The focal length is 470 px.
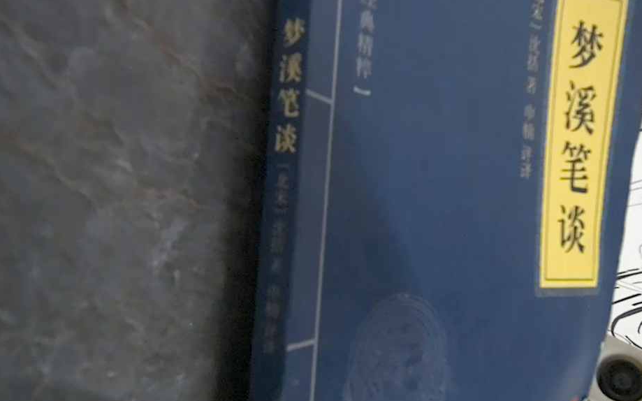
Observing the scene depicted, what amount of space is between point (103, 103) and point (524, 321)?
0.133 metres

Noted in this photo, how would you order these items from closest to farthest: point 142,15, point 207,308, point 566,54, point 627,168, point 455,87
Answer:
point 142,15
point 207,308
point 455,87
point 566,54
point 627,168

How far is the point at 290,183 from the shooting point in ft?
0.308

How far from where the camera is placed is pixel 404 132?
11.2 cm

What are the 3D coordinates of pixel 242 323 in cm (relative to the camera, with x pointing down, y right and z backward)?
(2.7, -1.9, -11.2)

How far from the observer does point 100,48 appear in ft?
0.234

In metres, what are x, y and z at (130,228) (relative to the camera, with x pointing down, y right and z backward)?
(0.004, -0.032, -0.080)

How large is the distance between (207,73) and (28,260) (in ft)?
0.142

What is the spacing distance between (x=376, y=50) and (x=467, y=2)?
0.036 m

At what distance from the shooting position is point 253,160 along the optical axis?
107 mm

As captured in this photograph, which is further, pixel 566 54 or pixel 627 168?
pixel 627 168

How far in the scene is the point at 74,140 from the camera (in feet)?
0.228

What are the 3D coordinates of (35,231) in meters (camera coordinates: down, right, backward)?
(0.004, -0.039, -0.067)

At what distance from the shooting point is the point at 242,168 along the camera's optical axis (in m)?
0.104

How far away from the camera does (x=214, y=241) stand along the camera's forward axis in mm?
99

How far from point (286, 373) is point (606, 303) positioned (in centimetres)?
14.2

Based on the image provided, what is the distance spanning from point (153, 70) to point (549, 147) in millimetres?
123

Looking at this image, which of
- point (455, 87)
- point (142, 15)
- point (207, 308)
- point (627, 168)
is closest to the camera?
point (142, 15)

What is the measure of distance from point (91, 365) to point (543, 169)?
0.441ft

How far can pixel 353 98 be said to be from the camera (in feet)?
0.335

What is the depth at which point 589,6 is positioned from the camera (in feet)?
0.497

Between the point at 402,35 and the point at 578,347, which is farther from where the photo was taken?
the point at 578,347

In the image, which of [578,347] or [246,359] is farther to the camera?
[578,347]
